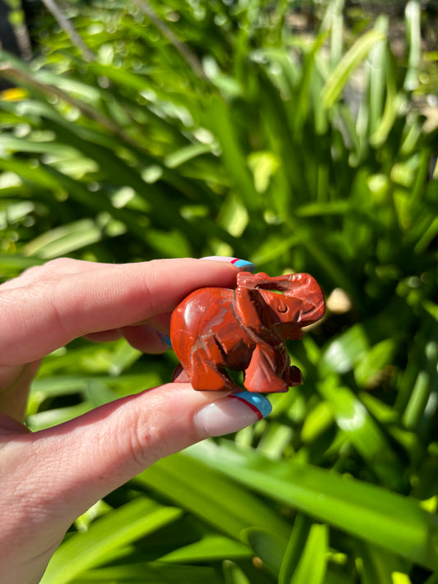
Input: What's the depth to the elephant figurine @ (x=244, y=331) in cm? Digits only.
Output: 18.0
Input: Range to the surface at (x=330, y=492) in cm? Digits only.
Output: 19.4
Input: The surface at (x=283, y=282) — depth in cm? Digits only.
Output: 19.1
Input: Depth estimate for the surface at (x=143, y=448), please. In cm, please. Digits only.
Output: 18.1
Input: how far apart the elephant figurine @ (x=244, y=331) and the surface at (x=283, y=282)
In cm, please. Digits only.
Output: 2.2
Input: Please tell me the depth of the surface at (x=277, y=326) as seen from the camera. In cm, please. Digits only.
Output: 18.3
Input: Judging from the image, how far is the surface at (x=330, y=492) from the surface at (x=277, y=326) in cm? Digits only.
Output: 5.5
